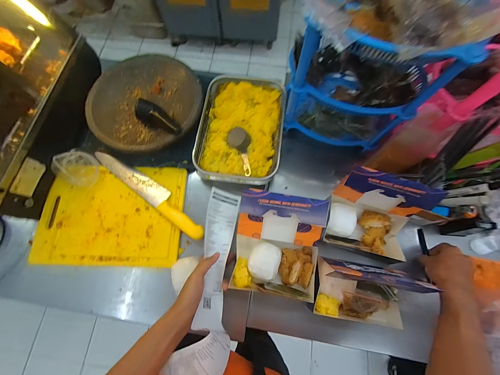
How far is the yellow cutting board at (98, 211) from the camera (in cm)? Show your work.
Opposite edges: (35, 230), (180, 234)
Actual size across the line of sight: about 36.2 cm
Apparent size = sqrt((180 - 35)^2 + (234 - 230)^2) = 145 px
Focal length: about 220 px
Depth = focal length * actual size / apparent size = 220 * 36.2 / 145 = 54.9 cm
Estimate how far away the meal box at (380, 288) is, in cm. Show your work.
Opposite edges: (317, 271), (439, 291)
Actual size across the line of sight: about 24.2 cm
Apparent size = sqrt((439 - 317)^2 + (291 - 271)^2) = 124 px
Depth = focal length * actual size / apparent size = 220 * 24.2 / 124 = 42.9 cm
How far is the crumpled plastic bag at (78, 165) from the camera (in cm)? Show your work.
Opposite edges: (51, 165), (100, 165)
Actual size across the line of sight: about 12.3 cm
Apparent size = 100 - 51 = 49 px
Depth = focal length * actual size / apparent size = 220 * 12.3 / 49 = 55.2 cm
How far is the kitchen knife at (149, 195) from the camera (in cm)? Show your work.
Opposite edges: (99, 151), (203, 237)
Actual size across the line of sight: about 34.1 cm
Apparent size = sqrt((203 - 99)^2 + (237 - 151)^2) = 135 px
Depth = focal length * actual size / apparent size = 220 * 34.1 / 135 = 55.6 cm
